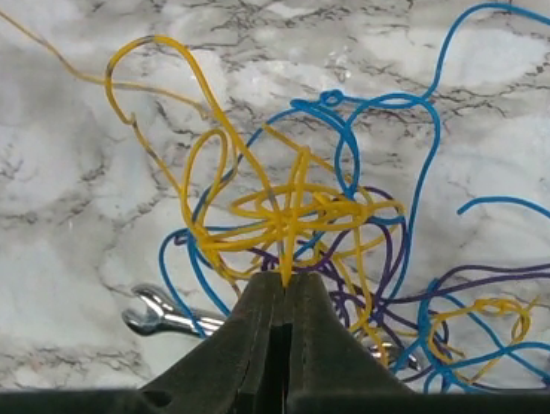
Tell me the distance from the viewpoint to the spot at [147, 70].
a. 12.4 centimetres
b. 44.6 centimetres
c. 29.1 centimetres
d. 19.0 centimetres
c.
How much distance lies between the spot at [34, 277] and the spot at [409, 33], point to point?
a. 23.3 centimetres
b. 12.4 centimetres
a.
What's the distance from my viewpoint to the spot at [153, 270]?
a. 29.8 centimetres
b. 49.4 centimetres
a.
please estimate depth for the spot at [434, 338]
a. 17.1 centimetres
b. 25.0 centimetres
c. 11.7 centimetres
b.
